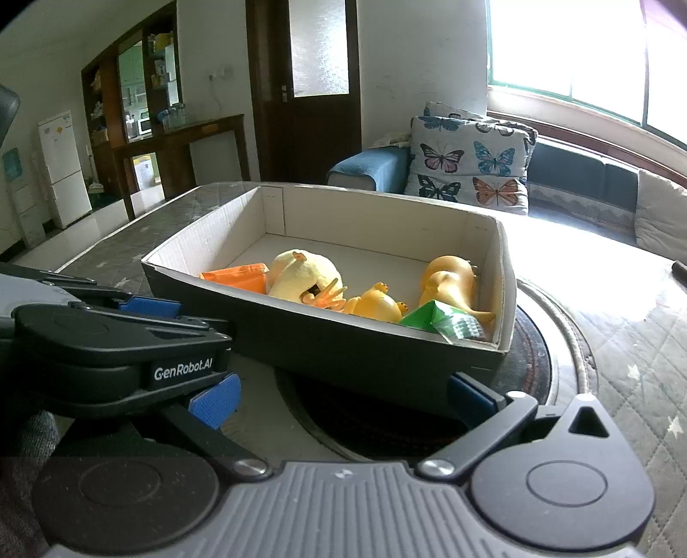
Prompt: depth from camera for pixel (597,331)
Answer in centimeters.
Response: Around 24.0 centimeters

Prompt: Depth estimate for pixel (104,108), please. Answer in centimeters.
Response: Around 246.7 centimeters

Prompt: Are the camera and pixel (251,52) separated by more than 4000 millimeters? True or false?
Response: False

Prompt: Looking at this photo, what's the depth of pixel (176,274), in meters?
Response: Around 0.214 meters

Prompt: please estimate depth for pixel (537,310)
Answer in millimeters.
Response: Around 274 millimeters

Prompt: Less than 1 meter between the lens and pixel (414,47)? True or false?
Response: False

